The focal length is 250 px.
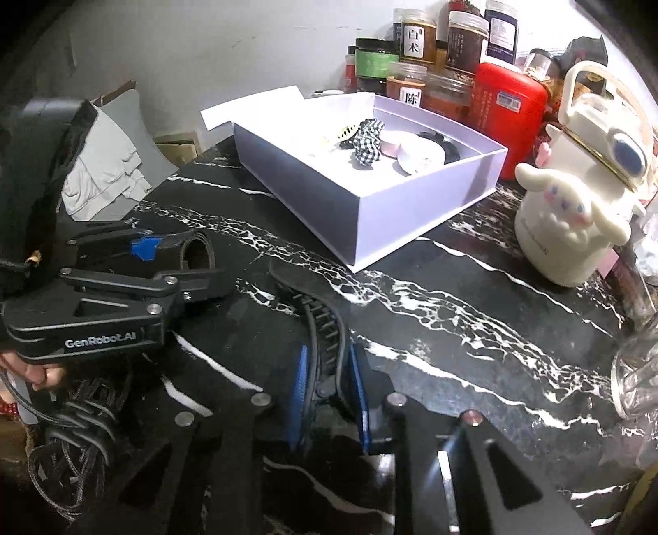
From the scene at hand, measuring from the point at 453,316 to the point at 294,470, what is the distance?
0.13 meters

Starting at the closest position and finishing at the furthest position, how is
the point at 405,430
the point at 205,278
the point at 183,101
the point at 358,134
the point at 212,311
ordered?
the point at 405,430 < the point at 205,278 < the point at 212,311 < the point at 358,134 < the point at 183,101

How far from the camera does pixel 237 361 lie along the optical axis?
135 mm

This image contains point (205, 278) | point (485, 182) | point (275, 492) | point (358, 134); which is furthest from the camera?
point (358, 134)

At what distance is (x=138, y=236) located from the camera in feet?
0.45

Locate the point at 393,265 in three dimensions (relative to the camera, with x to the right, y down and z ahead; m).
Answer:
(0.047, -0.014, 0.174)

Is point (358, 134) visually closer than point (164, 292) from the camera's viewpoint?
No

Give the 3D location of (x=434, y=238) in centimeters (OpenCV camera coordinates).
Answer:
(8.7, -3.8, 19.0)

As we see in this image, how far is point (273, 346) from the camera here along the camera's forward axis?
141 millimetres

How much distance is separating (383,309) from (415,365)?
4.0cm

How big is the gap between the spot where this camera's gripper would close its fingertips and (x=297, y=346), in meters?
0.02

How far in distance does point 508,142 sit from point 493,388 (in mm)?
282

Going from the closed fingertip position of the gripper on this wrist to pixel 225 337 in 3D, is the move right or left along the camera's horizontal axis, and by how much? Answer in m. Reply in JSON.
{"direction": "left", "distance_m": 0.063}

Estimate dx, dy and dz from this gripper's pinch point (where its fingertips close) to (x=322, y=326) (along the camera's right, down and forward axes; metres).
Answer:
(-0.004, -0.013, 0.013)

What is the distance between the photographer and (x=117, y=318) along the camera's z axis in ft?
0.23

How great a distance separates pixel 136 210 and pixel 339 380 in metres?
0.31

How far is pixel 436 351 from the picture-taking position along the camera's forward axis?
13.5 cm

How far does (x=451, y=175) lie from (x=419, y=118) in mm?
181

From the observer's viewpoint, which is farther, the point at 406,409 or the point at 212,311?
the point at 212,311

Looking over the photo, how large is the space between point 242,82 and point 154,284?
70.6 cm

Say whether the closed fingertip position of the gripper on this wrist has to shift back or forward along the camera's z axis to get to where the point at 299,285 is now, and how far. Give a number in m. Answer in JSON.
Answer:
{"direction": "forward", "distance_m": 0.037}

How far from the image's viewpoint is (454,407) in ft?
0.38

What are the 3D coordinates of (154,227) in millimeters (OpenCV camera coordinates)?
(-181, -60, 216)

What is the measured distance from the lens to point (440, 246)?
0.605 feet

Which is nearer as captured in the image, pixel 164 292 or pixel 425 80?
pixel 164 292

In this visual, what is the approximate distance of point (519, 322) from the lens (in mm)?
141

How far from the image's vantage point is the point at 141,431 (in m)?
0.10
